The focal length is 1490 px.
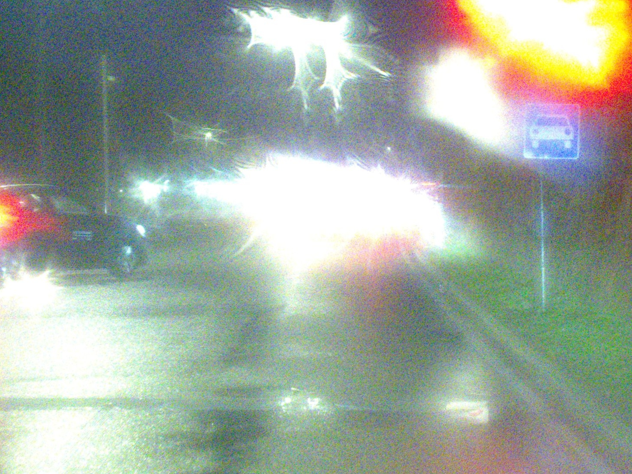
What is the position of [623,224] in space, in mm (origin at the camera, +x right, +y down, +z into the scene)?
(3324, -131, 16079)

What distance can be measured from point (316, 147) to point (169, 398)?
66.7m

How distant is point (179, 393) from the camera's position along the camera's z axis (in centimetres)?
1110

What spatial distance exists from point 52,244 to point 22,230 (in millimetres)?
576

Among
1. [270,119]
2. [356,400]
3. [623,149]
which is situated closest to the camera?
[356,400]

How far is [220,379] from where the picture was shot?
39.2 ft

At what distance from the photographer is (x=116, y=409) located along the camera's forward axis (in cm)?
1028

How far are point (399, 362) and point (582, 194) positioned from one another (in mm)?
3856

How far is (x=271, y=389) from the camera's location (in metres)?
11.6

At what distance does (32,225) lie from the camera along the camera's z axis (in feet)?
76.7

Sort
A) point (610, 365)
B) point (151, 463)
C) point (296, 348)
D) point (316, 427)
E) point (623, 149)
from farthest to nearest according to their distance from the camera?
point (623, 149) → point (296, 348) → point (610, 365) → point (316, 427) → point (151, 463)

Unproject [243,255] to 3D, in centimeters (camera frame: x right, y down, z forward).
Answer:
(-375, 93, 7719)

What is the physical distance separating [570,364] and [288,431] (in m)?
3.28

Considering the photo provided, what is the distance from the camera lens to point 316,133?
3039 inches

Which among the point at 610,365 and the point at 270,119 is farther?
the point at 270,119

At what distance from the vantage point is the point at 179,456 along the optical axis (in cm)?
850

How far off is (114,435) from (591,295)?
317 inches

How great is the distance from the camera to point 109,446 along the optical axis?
879cm

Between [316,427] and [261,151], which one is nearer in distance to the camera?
[316,427]

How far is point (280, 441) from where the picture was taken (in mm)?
9024

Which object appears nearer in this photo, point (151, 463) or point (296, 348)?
point (151, 463)

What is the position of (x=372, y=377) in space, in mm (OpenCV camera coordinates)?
(455, 1129, 12077)

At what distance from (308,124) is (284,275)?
25.9ft
